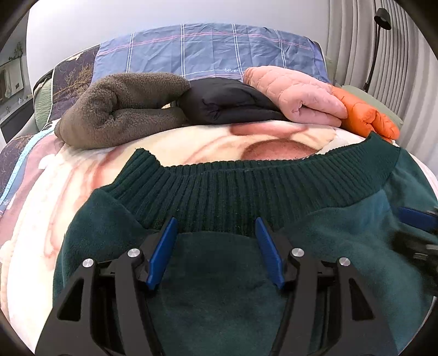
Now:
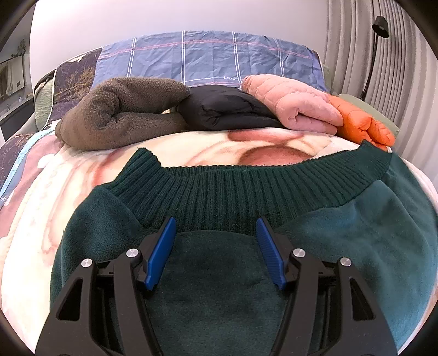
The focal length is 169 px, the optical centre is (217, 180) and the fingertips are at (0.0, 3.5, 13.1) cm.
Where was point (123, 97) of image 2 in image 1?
[121, 94]
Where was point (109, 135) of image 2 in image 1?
[107, 133]
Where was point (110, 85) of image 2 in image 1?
[107, 83]
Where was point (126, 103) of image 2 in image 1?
[124, 100]
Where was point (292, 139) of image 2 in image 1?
[296, 133]
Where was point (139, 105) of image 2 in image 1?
[138, 101]
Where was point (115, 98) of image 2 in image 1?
[113, 95]
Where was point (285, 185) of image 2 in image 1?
[289, 185]
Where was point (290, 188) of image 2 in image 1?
[295, 187]
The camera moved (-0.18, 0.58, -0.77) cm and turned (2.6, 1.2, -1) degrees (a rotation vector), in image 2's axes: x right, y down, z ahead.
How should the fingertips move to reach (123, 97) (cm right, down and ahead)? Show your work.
In image 1: (121, 94)
Lens distortion: too large to triangulate
Estimated depth ≈ 23.3 cm
Right of the camera ≈ -16.1 cm
Down from the camera ≈ -14.1 cm
Offset = (right, down, depth) − fingertips = (-16.1, -14.1, 23.3) − (0.0, 3.5, 13.1) = (-16.1, -17.6, 10.2) cm
Between the fingers? no
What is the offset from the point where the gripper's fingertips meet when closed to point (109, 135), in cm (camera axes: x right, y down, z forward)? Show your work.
In image 1: (107, 133)
Lens distortion: too large to triangulate
Estimated depth ≈ 22.7 cm
Right of the camera ≈ -17.6 cm
Down from the camera ≈ -7.3 cm
Offset = (right, down, depth) − fingertips = (-17.6, -7.3, 22.7) − (0.0, 3.5, 13.1) = (-17.6, -10.8, 9.6) cm
Between the fingers? no
